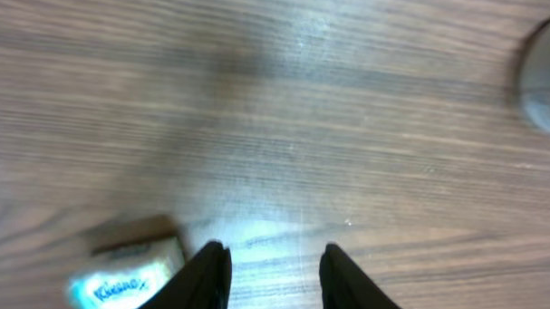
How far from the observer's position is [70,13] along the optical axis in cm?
14.0

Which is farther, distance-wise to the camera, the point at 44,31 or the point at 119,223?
the point at 119,223

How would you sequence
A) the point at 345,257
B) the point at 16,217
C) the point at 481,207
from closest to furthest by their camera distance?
the point at 345,257, the point at 16,217, the point at 481,207

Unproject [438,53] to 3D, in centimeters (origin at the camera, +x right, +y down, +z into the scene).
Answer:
(8.9, -5.5, 15.9)

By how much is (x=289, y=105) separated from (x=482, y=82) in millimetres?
111

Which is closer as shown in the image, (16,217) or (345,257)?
(345,257)

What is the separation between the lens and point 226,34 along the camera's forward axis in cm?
14.9

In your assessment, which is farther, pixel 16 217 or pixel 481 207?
pixel 481 207

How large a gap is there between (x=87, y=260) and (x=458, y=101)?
0.786 feet

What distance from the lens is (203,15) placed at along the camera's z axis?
14.5 centimetres

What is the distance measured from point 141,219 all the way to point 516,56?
0.765 feet

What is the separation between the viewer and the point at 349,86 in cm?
16.1

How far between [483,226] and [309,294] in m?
0.123

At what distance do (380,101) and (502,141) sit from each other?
83mm

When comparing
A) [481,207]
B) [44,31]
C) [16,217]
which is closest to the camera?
[44,31]

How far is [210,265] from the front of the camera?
78 mm

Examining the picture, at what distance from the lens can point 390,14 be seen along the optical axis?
15.2 centimetres

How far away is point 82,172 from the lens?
162 millimetres

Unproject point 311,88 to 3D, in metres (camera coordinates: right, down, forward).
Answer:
(0.020, -0.036, 0.159)

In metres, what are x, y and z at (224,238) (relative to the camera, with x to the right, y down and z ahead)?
(-0.031, 0.052, 0.181)

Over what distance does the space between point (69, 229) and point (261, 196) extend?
11.5 cm

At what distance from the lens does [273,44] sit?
152mm

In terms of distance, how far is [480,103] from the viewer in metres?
0.169
